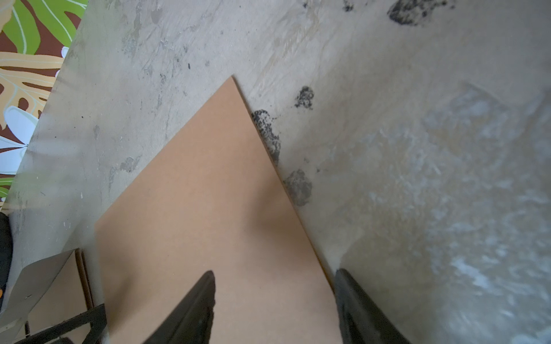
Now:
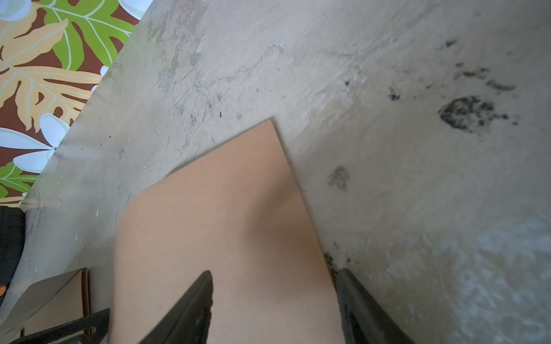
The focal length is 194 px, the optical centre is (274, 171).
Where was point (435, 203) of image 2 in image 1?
[388, 98]
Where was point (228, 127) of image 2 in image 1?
[198, 76]
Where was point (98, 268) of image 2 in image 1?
[91, 249]
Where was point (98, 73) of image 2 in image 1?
[59, 56]
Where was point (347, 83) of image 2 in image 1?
[305, 5]
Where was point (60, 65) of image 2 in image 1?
[15, 49]
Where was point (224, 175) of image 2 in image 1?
[199, 124]
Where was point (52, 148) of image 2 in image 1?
[24, 145]
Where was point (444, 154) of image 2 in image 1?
[394, 51]
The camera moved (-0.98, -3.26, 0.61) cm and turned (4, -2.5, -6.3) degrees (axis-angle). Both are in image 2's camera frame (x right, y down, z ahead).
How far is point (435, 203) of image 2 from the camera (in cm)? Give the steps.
Same point in image 1: (388, 98)
Lens distortion: small
Without the rotation = (388, 98) rotated by (-4, 2.5, 6.3) degrees = (404, 125)
Disparity in y = 125 - 203 = -78 px
Pixels from centre = 125 - 171 = -46 px
Depth = (focal length * move down - pixels from centre * move ahead) / disparity = (194 * (-3.26) - (-46) * 0.61) / (-78) = (-632.44 - (-28.06)) / (-78) = -604.38 / (-78) = 7.7 cm
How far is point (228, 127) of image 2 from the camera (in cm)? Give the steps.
Same point in image 1: (198, 76)
Lens distortion: small, but non-square pixels can throw off triangulation
Depth by eye ≈ 15.8 cm
